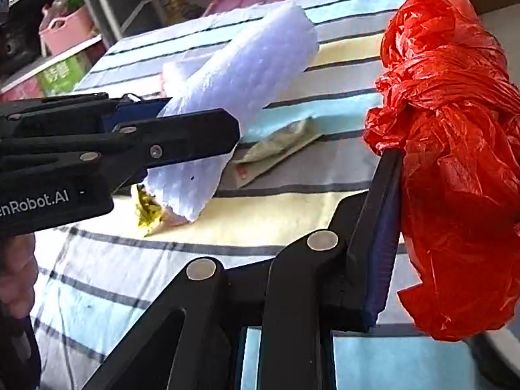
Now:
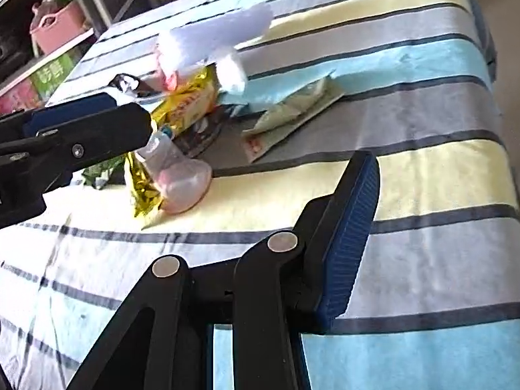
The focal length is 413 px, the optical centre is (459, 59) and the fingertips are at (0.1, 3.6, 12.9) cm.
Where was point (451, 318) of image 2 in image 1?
[383, 329]
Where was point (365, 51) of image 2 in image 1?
[345, 94]
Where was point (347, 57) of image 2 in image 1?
[328, 99]
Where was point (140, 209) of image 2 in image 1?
[143, 219]
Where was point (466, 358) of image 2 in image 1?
[392, 364]
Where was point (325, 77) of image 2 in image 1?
[307, 118]
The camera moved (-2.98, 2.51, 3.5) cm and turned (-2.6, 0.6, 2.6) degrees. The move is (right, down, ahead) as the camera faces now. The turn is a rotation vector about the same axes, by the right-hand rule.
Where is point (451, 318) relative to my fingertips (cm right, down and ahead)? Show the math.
Match in image 1: (383, 329)
Lens distortion: too large to triangulate
Estimated depth ≈ 14.2 cm
Right of the camera ≈ -0.3 cm
Down from the camera ≈ 10.3 cm
From the fingertips = (right, down, depth) - fingertips = (-0.3, 10.3, 14.2) - (0.1, 3.6, 12.9) = (-0.4, 6.7, 1.3) cm
Would closing now pinch that exact spot? no
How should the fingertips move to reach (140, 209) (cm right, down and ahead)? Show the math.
Match in image 1: (143, 219)
Lens distortion: too large to triangulate
Estimated depth ≈ 19.3 cm
Right of the camera ≈ -20.6 cm
Down from the camera ≈ 9.6 cm
From the fingertips = (right, down, depth) - fingertips = (-20.6, 9.6, 19.3) - (0.1, 3.6, 12.9) = (-20.7, 6.0, 6.4) cm
Would closing now pinch that exact spot? no
